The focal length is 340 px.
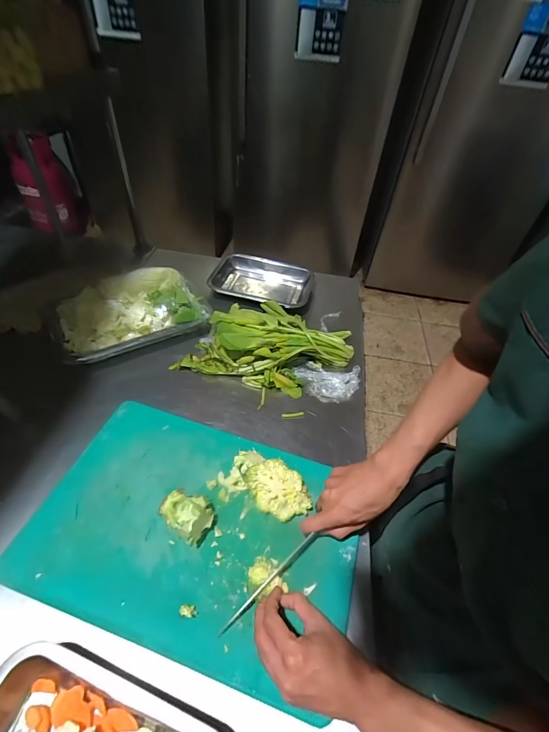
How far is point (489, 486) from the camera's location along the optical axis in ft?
0.902

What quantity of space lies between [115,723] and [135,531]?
18.7 cm

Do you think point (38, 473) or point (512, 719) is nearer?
point (512, 719)

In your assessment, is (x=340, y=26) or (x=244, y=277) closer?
(x=244, y=277)

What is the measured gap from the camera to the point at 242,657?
398 millimetres

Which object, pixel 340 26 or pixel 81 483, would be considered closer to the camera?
pixel 81 483

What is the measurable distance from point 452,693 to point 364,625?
0.115 m

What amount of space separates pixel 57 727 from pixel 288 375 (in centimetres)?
55.0

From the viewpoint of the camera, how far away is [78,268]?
925 millimetres

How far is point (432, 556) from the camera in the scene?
366mm

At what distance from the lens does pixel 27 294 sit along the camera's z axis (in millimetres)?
829

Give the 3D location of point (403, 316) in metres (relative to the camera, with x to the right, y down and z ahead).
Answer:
(0.821, -0.316, 2.179)

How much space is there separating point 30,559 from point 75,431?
20.1 cm

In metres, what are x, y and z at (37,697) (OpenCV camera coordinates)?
(-0.253, 0.354, 0.365)

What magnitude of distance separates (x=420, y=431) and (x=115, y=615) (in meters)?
0.441

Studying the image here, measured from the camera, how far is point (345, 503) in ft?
1.493

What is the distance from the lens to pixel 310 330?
72.8 centimetres

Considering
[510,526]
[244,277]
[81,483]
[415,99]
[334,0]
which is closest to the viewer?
[510,526]

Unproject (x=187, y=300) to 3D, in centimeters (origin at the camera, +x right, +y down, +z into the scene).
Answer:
(-18.8, -14.2, 74.1)

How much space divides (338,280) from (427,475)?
0.759m

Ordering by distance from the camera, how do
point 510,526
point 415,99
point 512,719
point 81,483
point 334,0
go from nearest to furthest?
point 510,526, point 512,719, point 81,483, point 334,0, point 415,99

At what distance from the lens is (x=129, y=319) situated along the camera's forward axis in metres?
0.698

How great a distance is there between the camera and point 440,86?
1536mm
